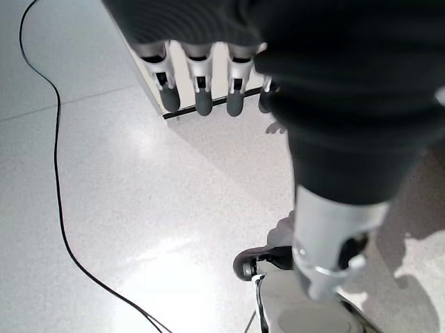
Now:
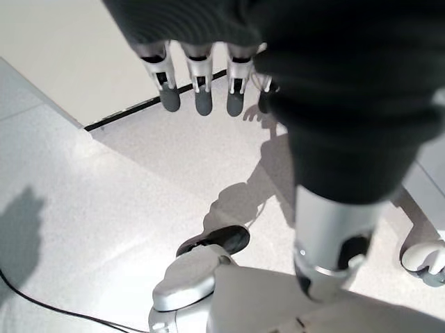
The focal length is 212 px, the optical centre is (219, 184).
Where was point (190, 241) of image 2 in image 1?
[250, 252]
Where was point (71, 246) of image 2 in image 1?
[132, 228]
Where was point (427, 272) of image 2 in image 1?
out of view
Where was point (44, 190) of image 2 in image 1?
[118, 168]
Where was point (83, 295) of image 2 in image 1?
[135, 281]
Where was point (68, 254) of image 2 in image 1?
[128, 236]
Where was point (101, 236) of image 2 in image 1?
[161, 225]
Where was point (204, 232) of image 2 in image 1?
[266, 245]
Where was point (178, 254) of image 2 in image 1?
[235, 263]
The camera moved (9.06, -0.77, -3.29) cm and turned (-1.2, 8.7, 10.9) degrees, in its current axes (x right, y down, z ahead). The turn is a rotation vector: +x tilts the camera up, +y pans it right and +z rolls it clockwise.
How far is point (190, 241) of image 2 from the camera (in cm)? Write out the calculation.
Same point in image 1: (250, 252)
Lens distortion: small
Corrected for the turn = (250, 252) rotated by (1.2, -8.7, -10.9) degrees = (229, 242)
Shift in x = 229 - 190 = 39 px
Pixels from centre = 229 - 219 = 10 px
Depth = (focal length × move right - pixels from centre × move ahead) / shift = (212 × 9.06 - 10 × (-3.29)) / 39 = (1920.72 - (-32.9)) / 39 = 1953.62 / 39 = 50.1 cm
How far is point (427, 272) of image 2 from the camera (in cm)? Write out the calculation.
Same point in image 1: out of view, so can't triangulate
Depth ≈ 48.5 cm
